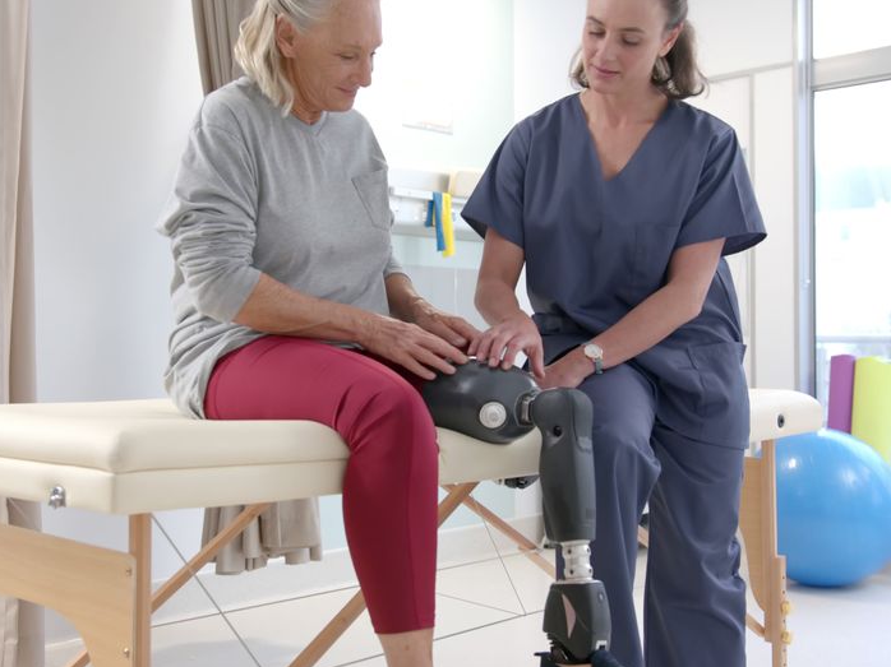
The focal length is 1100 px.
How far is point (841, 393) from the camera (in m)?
3.948
